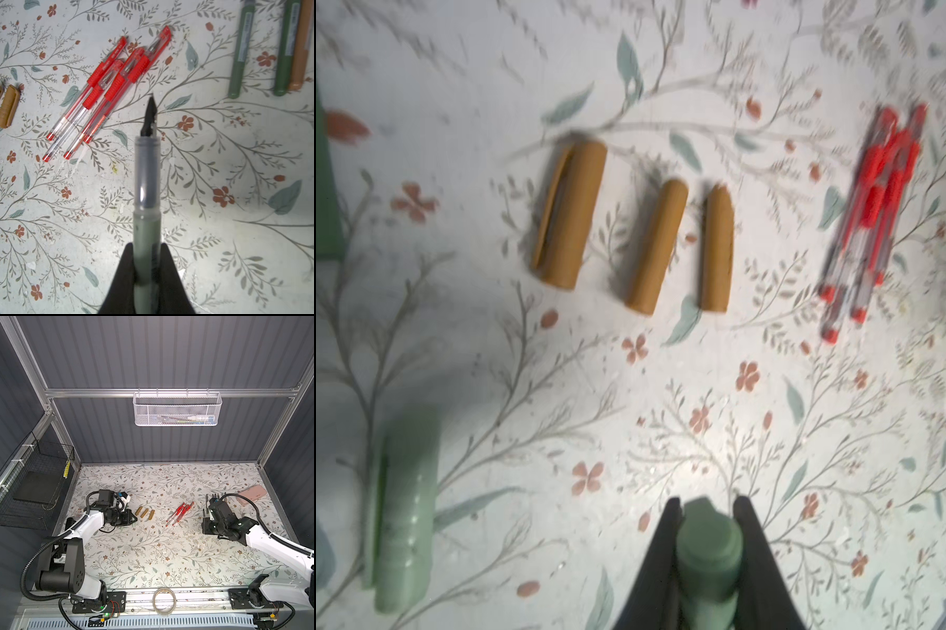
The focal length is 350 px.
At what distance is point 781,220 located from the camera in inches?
7.67

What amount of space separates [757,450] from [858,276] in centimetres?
13.2

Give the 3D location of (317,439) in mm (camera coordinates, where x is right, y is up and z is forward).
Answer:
(-91, -35, 129)

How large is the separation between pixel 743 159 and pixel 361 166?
6.18 inches

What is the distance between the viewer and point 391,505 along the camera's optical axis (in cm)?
12.7

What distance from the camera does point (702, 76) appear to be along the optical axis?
0.175 metres

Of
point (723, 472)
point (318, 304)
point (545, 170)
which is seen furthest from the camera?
point (723, 472)

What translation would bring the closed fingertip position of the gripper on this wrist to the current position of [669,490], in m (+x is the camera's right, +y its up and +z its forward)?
(-0.001, -0.028, 0.076)

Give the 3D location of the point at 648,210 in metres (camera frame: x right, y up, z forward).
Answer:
(0.009, 0.045, 0.165)

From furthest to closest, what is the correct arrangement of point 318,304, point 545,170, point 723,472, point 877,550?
point 877,550
point 723,472
point 545,170
point 318,304

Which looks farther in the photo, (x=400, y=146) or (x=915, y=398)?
(x=915, y=398)

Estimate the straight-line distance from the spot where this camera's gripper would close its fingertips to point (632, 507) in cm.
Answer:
7.9

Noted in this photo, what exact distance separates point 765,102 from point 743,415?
166 millimetres

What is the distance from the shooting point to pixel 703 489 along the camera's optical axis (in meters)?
0.176

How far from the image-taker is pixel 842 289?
206 millimetres

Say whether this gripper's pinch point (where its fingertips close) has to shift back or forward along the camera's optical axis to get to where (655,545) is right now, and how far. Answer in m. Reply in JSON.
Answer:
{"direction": "back", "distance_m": 0.027}

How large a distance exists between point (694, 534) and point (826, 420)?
0.187 metres

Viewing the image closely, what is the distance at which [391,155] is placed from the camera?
13.4 centimetres

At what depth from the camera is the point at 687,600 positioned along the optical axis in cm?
6.1

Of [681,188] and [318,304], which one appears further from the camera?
[681,188]

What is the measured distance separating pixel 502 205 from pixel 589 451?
0.098 metres

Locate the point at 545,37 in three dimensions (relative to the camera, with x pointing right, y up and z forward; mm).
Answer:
(-32, 103, 150)

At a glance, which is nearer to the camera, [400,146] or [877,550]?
[400,146]

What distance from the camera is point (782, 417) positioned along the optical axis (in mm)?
195

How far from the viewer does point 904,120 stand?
0.792ft

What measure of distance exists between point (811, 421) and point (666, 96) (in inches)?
7.48

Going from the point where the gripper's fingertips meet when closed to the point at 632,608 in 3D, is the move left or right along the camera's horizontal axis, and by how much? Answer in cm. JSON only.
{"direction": "left", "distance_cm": 2.0}
